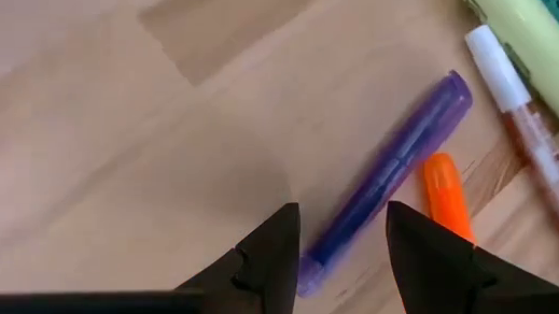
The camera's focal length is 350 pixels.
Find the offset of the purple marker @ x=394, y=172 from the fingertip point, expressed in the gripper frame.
right by 1.7 cm; up by 1.1 cm; forward by 0.9 cm

